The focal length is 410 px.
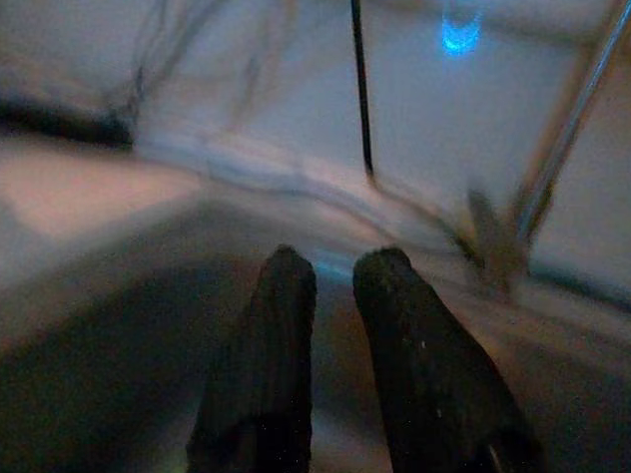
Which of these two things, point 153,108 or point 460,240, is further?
point 153,108

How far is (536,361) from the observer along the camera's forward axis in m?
0.286

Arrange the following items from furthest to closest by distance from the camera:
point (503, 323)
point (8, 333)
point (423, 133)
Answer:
point (423, 133) > point (503, 323) > point (8, 333)

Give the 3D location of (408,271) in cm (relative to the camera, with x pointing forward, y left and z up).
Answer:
(8.8, -2.0, -0.8)

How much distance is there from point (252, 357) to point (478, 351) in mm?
38

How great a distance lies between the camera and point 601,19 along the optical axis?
0.276m

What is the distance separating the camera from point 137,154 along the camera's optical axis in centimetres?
42.5

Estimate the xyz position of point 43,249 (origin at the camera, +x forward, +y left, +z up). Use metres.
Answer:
(0.245, 0.170, -0.009)

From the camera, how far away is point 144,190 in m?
0.362

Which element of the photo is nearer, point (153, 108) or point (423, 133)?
point (423, 133)

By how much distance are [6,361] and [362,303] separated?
181 mm

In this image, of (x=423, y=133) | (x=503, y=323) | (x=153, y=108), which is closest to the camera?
(x=503, y=323)

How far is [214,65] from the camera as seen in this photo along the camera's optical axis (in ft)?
1.277

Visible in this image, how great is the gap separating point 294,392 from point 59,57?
1.724 feet

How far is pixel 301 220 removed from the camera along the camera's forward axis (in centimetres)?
37.3

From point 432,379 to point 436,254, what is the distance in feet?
1.029

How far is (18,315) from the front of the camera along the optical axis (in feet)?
0.635

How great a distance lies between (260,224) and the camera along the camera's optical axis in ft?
1.143

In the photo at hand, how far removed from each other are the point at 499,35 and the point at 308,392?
343 millimetres

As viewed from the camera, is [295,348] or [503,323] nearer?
[295,348]

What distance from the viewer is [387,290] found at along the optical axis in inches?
3.23

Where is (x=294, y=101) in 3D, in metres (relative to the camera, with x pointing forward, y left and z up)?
(0.387, 0.022, 0.132)

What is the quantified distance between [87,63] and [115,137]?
96 millimetres
